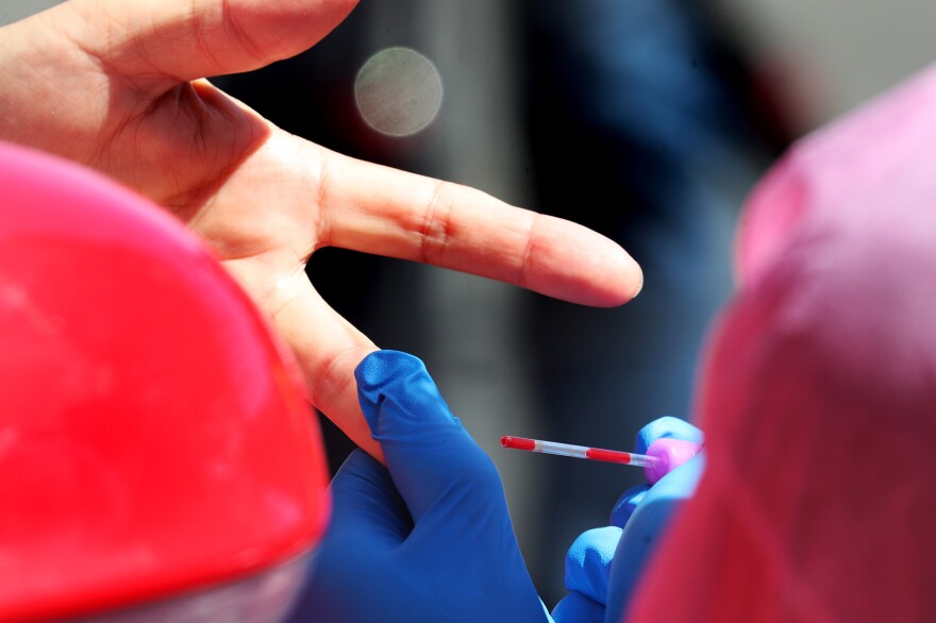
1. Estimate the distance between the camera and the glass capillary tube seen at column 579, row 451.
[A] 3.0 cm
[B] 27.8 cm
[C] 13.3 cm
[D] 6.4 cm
B
